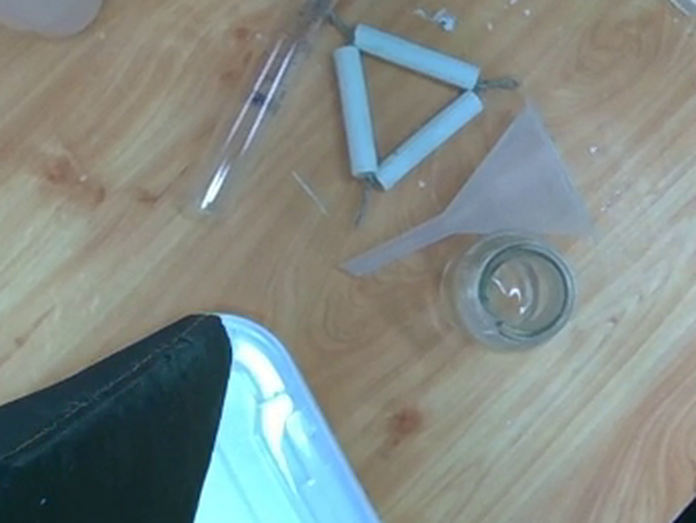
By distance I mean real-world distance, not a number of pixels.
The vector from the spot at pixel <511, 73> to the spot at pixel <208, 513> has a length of 22.2 cm.
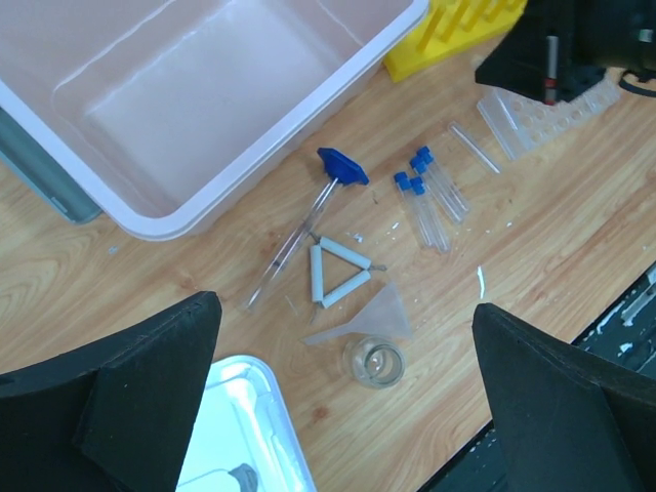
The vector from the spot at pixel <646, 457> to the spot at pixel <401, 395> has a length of 38.4 cm.
